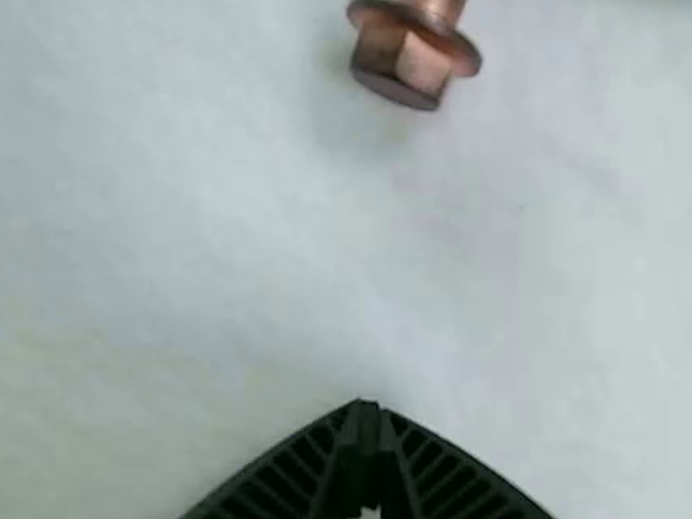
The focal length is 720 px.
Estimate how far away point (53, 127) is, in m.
0.121
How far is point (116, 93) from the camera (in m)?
0.120
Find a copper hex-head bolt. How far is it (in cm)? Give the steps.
Position in the image: (409, 50)
Edges: (347, 15), (456, 23)
Apparent span = √((456 - 347)² + (23 - 15)²) = 109 px
Actual span ≈ 1.6 cm
Depth = focal length · actual span / apparent span = 720 · 1.6 / 109 = 10.6 cm
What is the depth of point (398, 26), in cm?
10.0
